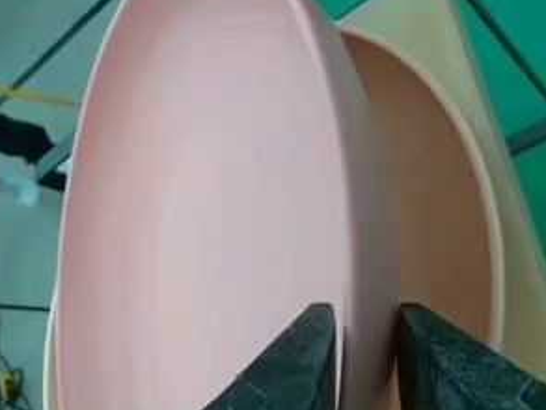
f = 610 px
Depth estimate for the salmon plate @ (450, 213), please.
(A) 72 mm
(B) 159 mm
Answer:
(B) 159 mm
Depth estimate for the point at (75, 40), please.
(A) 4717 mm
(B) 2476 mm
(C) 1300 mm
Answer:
(B) 2476 mm
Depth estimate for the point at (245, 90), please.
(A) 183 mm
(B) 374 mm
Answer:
(A) 183 mm
